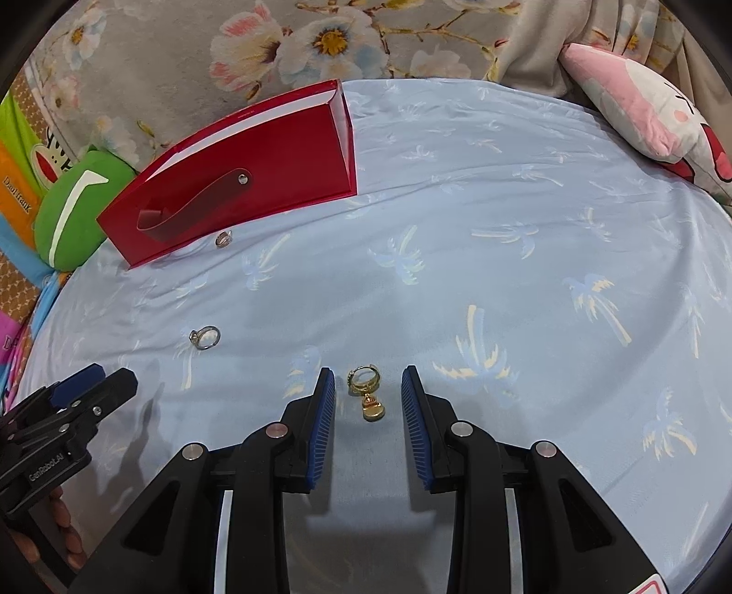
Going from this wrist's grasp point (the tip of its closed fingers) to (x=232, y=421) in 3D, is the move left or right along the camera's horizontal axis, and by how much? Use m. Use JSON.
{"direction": "left", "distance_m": 0.074}

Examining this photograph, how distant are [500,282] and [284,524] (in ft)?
0.556

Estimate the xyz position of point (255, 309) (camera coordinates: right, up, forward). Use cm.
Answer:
(-7.5, -0.2, 17.9)

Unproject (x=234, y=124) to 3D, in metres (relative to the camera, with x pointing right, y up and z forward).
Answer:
(-0.225, 0.307, 0.367)

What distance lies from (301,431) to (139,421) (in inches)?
6.14

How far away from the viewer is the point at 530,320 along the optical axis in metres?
0.133

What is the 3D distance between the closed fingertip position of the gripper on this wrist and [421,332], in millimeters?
38

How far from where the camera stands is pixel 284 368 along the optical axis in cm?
14.6

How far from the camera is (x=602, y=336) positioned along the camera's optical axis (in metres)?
0.115

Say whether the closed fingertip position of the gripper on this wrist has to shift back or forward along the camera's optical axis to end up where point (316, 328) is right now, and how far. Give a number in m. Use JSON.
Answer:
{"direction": "forward", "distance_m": 0.030}

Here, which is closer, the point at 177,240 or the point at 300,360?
the point at 300,360

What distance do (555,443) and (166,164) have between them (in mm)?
594

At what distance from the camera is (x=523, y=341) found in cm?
12.7

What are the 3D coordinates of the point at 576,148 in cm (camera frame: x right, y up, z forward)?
(28.7, 21.9, 26.5)

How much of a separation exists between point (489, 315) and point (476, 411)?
0.173ft

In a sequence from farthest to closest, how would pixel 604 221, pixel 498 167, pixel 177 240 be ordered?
pixel 177 240
pixel 498 167
pixel 604 221

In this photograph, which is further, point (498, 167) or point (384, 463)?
point (498, 167)

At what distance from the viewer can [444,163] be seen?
262mm

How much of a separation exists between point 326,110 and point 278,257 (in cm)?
12.6

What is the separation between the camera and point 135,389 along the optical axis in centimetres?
12.6

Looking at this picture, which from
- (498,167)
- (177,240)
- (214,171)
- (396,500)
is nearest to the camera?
(396,500)

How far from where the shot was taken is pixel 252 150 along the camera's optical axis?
20.6cm

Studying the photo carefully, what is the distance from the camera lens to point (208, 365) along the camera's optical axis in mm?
157

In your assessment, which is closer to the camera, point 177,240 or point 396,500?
point 396,500

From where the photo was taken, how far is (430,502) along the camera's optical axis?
0.302 ft

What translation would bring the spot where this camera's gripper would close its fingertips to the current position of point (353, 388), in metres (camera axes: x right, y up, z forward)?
(-0.008, -0.002, 0.002)

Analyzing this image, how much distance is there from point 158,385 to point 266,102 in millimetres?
431
